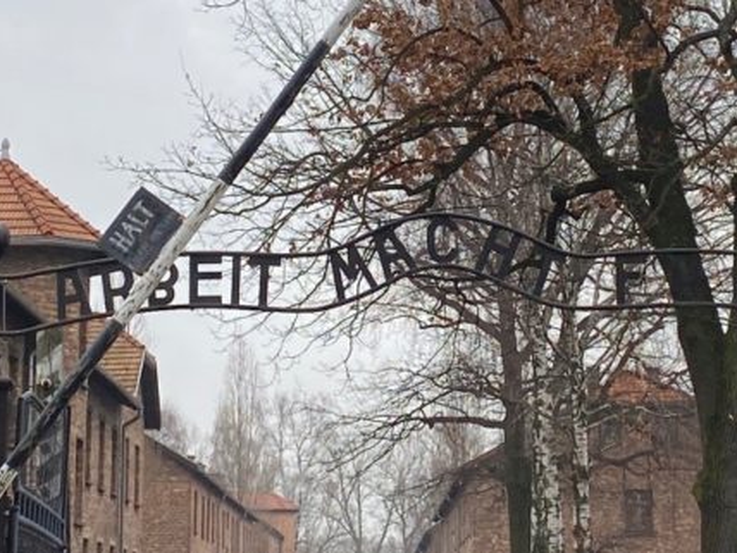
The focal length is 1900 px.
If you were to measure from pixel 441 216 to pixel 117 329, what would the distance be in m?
2.31

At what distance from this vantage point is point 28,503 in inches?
448

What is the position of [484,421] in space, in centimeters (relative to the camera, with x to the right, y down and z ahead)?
(193, 241, 3163)

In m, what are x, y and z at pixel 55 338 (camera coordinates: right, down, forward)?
(-2.09, 0.42, 12.82)

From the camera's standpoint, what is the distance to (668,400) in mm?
38787

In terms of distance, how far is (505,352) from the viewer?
29.5 m

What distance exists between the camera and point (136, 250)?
1071 cm

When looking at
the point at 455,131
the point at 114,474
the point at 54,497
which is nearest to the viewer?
the point at 54,497

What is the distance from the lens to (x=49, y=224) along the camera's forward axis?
123ft

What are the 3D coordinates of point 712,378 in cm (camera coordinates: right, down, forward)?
(291, 86, 1607)

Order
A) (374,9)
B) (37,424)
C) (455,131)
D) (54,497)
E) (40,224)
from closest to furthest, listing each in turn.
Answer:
(37,424), (54,497), (374,9), (455,131), (40,224)

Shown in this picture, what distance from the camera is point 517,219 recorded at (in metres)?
27.2

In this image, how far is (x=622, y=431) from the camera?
3772cm

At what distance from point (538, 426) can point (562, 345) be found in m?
1.35

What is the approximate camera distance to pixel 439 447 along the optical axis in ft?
194

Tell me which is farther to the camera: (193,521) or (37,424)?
(193,521)

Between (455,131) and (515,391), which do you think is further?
(515,391)

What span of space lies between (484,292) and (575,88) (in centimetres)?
1219

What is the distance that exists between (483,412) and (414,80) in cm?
1691

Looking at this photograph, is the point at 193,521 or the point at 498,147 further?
the point at 193,521

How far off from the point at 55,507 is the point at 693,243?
6.53m

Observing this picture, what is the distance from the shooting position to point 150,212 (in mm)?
10677

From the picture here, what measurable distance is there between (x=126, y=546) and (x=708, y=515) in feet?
112
